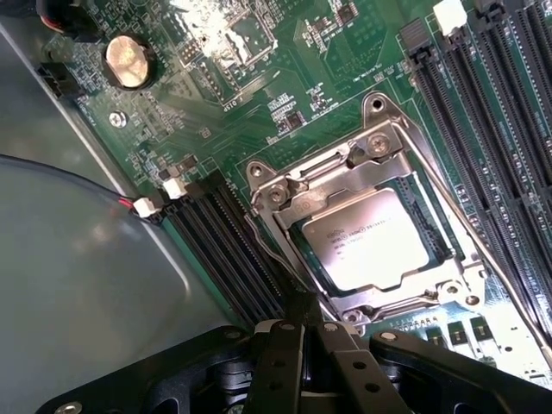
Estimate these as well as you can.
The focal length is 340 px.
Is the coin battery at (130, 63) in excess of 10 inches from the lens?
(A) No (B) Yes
A
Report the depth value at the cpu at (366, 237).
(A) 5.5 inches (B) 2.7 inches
A
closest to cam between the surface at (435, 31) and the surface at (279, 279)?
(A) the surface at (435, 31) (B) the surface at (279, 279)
A
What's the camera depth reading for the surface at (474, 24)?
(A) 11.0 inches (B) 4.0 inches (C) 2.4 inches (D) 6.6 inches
B
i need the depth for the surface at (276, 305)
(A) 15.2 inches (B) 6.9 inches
B
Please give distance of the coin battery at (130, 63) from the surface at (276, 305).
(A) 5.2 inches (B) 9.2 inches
A
